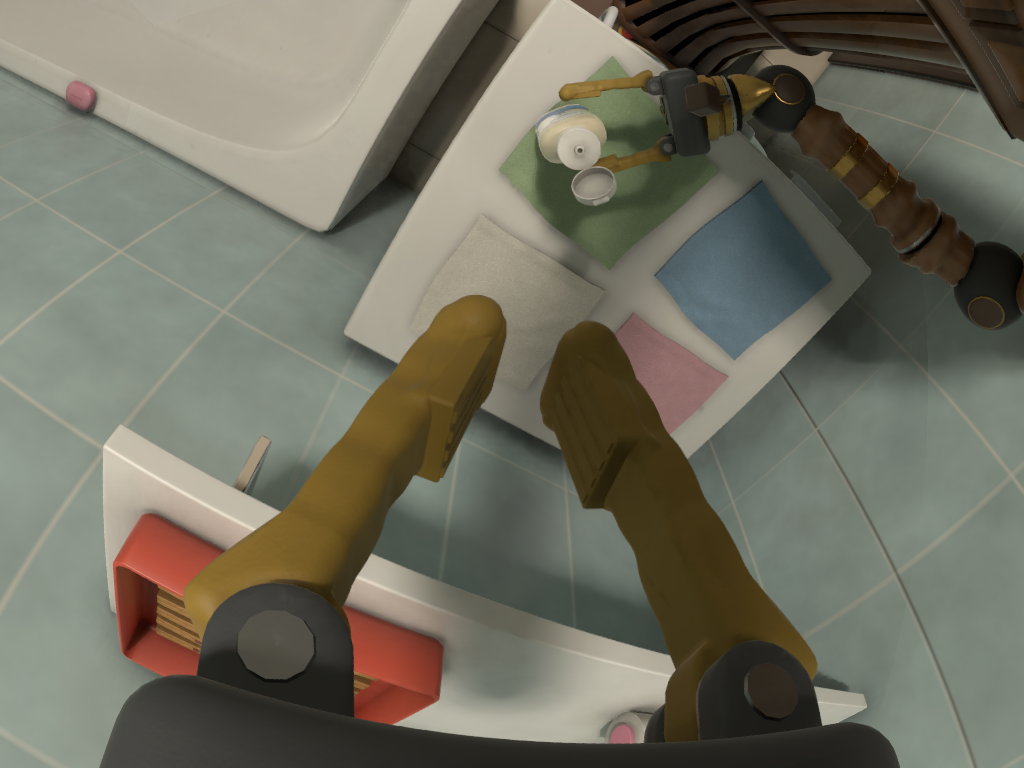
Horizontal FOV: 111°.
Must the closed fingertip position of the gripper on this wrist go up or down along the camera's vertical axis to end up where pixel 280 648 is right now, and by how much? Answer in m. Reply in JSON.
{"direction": "down", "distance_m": 0.036}

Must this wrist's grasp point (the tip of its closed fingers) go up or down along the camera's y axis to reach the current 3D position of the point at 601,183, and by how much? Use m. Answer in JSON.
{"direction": "up", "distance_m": 0.170}

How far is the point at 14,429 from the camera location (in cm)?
36.6

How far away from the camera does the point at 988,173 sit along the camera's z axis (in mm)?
591

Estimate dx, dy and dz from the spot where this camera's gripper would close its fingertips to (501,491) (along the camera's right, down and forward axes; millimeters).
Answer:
(-18, 163, 625)

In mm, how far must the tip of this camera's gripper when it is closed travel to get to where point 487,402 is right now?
686

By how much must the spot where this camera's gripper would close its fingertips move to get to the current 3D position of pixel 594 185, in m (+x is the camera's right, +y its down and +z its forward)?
(0.070, -0.169, 0.307)

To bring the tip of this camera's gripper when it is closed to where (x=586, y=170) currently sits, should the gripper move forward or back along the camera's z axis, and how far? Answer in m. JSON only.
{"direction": "forward", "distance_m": 0.307}

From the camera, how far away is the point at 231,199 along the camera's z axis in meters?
0.881

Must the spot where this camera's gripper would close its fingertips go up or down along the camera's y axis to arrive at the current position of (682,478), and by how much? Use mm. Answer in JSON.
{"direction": "down", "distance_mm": 25}

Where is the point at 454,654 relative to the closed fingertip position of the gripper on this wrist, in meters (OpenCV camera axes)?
(-0.040, 0.182, 0.176)

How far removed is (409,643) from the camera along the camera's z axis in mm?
282

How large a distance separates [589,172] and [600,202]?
0.041 m

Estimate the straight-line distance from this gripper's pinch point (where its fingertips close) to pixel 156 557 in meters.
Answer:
0.232

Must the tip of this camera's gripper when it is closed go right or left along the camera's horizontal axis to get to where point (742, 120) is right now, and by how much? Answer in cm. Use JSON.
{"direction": "right", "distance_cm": 22.0}

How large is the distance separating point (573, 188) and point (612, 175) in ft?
0.119

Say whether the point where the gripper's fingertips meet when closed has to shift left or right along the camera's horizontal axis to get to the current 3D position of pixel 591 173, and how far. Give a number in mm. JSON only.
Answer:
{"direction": "right", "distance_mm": 68}

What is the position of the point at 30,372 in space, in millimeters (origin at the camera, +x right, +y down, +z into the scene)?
(-531, -13, 414)

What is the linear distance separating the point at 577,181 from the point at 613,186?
38mm

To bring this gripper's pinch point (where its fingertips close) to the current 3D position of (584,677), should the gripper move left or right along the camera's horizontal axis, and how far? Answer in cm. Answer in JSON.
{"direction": "right", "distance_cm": 4.8}
